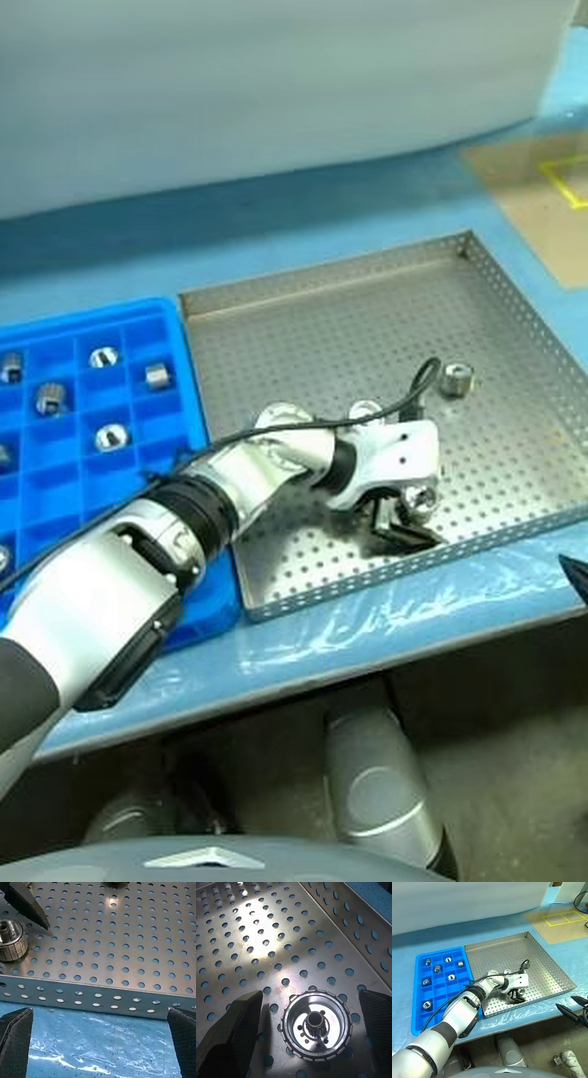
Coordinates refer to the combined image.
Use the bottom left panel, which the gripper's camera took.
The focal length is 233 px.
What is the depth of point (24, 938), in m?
0.21
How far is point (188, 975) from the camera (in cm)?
21.4
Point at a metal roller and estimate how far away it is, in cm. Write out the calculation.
Location: (7, 939)
Endpoints: (0, 920), (14, 960)
Span in the image = √((14 − 0)² + (960 − 920)²) = 42 px
True span ≈ 3.9 cm
Depth = focal length × true span ÷ span in the image = 233 × 3.9 ÷ 42 = 21.6 cm
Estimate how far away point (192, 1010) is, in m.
0.17
